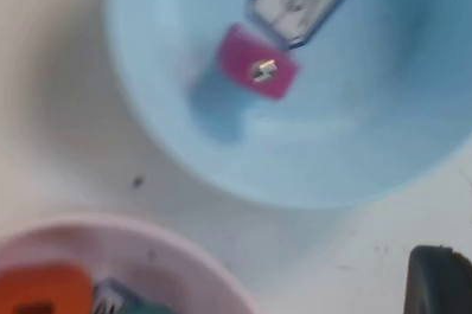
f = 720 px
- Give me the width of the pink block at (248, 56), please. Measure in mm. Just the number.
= 15
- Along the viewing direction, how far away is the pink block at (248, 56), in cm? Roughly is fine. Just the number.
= 23
